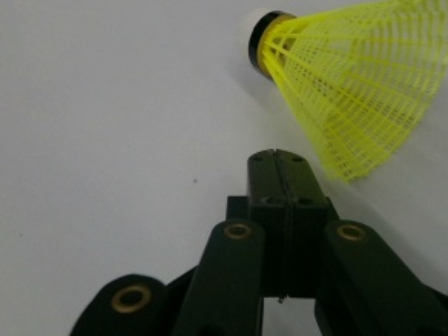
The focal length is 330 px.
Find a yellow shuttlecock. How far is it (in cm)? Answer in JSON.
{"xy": [364, 94], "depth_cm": 13.8}
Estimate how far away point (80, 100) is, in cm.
16.4
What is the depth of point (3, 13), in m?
0.203
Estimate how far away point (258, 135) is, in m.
0.139
